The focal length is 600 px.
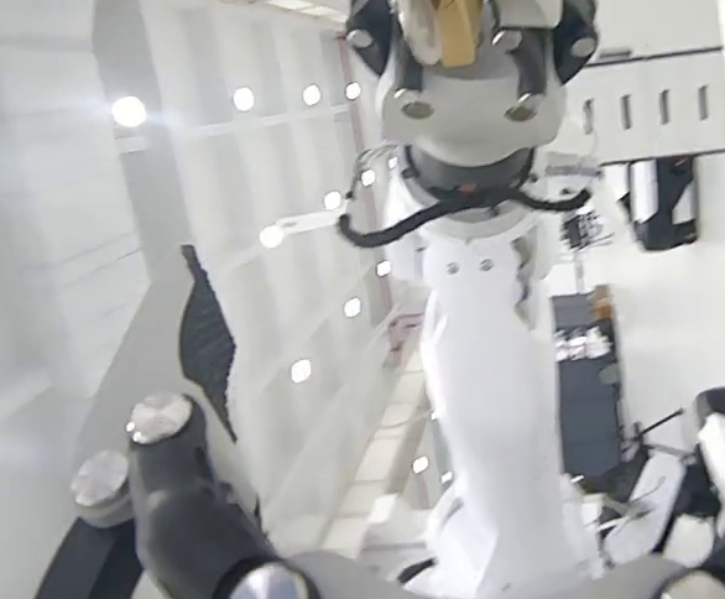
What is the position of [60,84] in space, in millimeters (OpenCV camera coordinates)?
(-1821, -1301, 3675)

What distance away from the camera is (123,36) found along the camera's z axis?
4.11 m

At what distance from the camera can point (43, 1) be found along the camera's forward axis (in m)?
3.57

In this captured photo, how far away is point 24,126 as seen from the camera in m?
3.50

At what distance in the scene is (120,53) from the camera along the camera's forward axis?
4089mm

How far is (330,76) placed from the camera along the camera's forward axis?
20.940 feet

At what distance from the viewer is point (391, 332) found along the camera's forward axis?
7074mm

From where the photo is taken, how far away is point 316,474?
236.85 inches

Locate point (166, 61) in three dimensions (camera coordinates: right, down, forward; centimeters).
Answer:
(-145.0, -178.1, 443.2)

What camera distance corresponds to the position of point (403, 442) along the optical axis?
21.503ft

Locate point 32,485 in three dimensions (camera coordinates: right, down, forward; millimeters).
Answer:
(-1769, 998, 3595)

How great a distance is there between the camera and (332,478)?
6267 mm
